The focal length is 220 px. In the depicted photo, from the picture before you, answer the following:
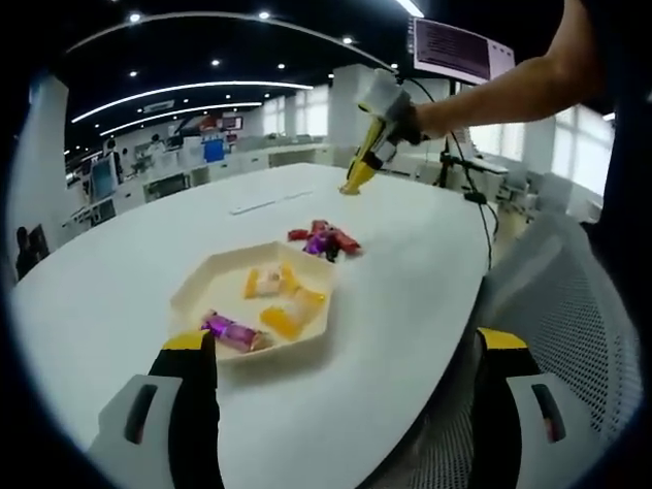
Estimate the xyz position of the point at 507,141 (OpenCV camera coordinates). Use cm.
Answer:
(349.1, -200.9, 278.1)

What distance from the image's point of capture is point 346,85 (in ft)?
12.121

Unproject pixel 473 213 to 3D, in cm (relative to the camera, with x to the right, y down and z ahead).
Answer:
(46.4, -9.9, 57.2)

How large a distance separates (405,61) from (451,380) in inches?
196.70

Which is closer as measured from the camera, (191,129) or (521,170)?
(521,170)

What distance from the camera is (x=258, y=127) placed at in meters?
5.687

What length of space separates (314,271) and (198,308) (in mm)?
171

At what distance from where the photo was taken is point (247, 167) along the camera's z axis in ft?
7.939

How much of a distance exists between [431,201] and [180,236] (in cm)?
74.7

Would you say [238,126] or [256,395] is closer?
[256,395]

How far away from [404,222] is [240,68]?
215.85 inches

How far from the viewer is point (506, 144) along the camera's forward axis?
282.3 cm

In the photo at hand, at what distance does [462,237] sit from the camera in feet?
1.398

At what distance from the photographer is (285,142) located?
13.990 ft

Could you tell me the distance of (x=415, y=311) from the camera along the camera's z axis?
0.251 metres

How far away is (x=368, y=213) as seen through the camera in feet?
1.811

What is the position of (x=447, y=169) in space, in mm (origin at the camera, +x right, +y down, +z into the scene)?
(622, -387, 954)

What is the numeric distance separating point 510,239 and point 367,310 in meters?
2.542

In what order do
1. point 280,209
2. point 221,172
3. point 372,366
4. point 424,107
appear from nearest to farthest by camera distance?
point 372,366
point 424,107
point 280,209
point 221,172

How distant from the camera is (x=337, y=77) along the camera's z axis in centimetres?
375.5

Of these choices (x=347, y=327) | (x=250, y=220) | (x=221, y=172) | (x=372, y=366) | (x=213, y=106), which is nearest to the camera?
(x=372, y=366)

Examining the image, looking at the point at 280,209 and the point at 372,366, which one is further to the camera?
the point at 280,209

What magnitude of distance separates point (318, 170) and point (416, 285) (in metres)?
0.947
